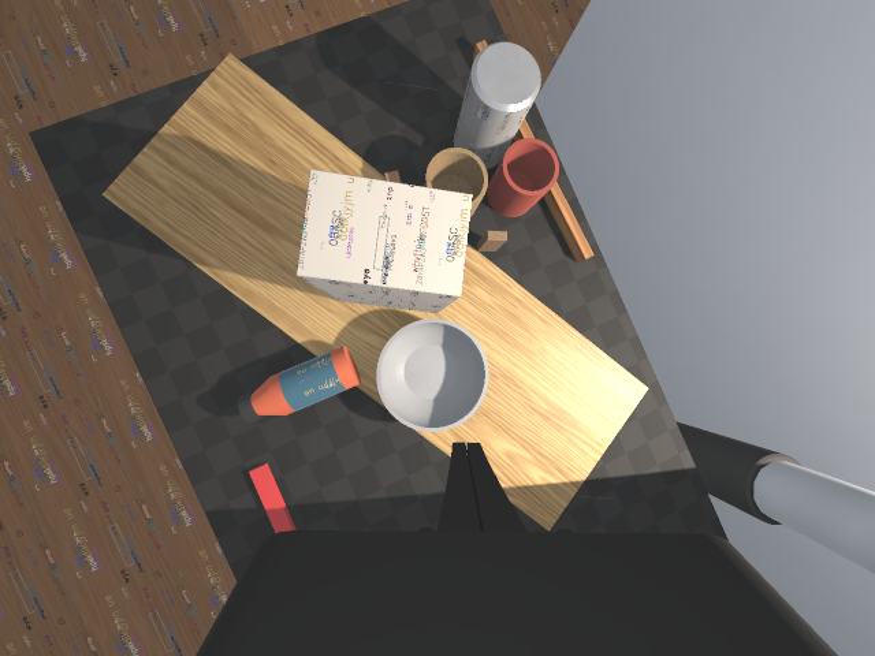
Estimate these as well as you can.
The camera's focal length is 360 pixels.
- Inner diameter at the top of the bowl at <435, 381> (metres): 0.11
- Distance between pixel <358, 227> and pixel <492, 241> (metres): 0.19
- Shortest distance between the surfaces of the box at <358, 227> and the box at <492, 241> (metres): 0.04
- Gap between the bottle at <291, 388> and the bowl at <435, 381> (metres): 0.02
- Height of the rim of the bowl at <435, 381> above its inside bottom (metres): 0.04
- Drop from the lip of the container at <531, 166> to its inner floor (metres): 0.06
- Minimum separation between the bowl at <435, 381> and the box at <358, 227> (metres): 0.01
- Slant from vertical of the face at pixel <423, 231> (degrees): 90
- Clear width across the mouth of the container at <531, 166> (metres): 0.05
